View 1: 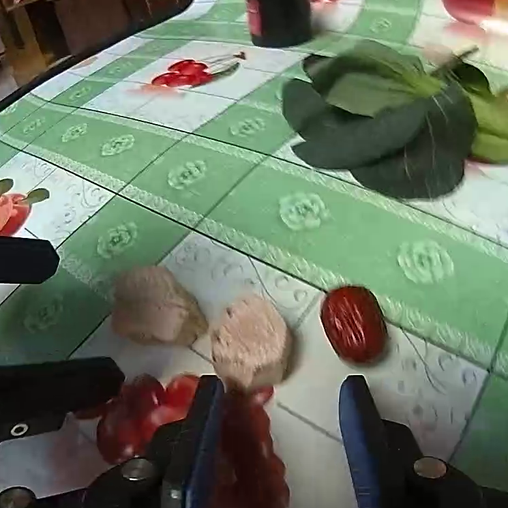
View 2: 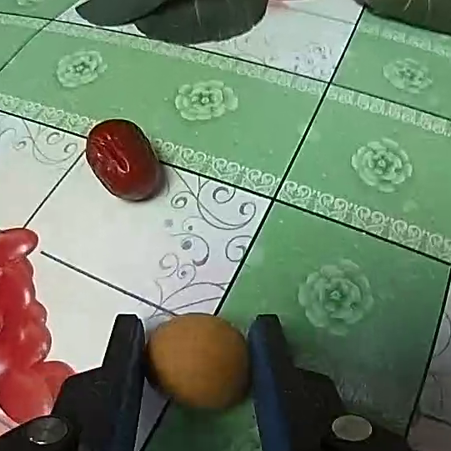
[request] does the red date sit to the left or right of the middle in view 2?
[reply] left
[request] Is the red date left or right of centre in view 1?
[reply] right
